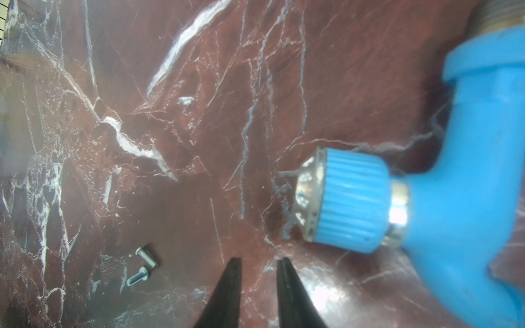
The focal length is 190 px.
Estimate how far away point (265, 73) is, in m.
0.11
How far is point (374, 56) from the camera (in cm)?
9.0
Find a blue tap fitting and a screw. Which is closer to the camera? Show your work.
Blue tap fitting: at (443, 213), depth ≈ 6.2 cm
Screw: at (143, 253), depth ≈ 16.6 cm
Depths: 6.2 < 16.6
Closer: blue tap fitting
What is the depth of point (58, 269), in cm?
25.4
